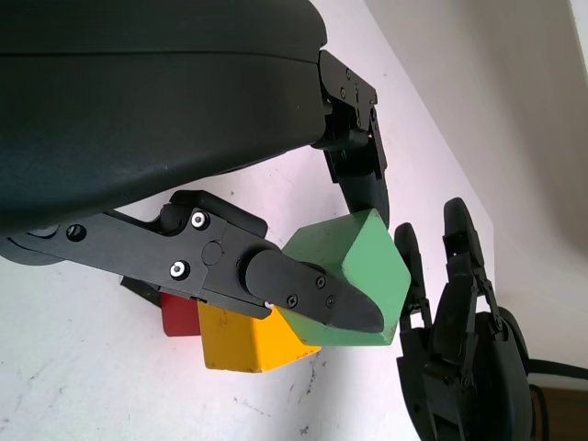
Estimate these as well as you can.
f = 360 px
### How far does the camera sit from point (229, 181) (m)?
0.274

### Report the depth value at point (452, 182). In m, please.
0.617

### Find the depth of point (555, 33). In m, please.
0.444

